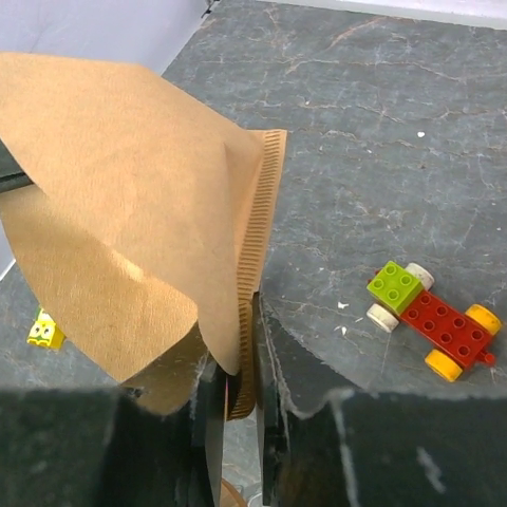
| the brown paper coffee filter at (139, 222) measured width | 0.092 meters |
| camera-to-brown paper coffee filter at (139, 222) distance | 0.113 meters |
